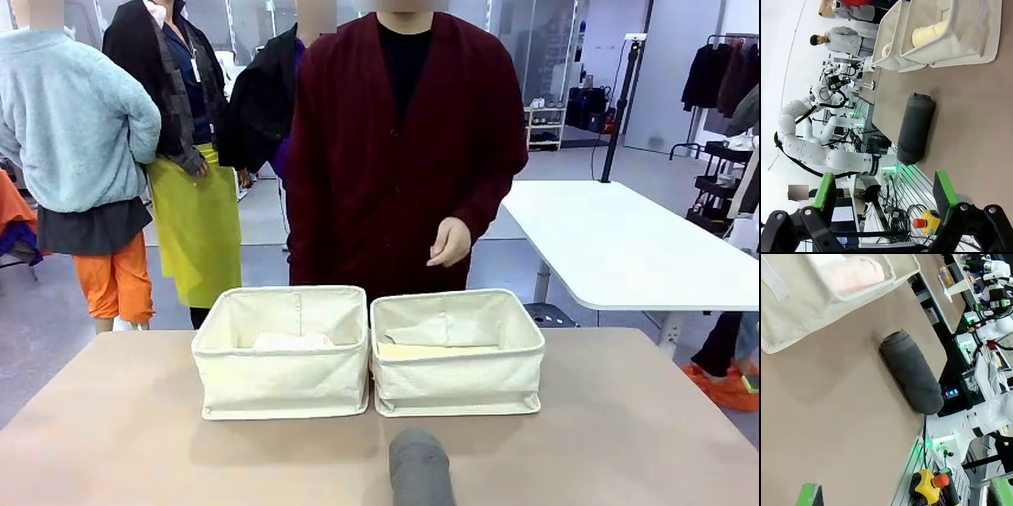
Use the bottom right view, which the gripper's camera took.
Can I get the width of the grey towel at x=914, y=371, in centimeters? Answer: 8.5
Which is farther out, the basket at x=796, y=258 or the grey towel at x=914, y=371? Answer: grey towel
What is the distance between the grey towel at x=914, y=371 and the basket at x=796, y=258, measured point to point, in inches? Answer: 16.5
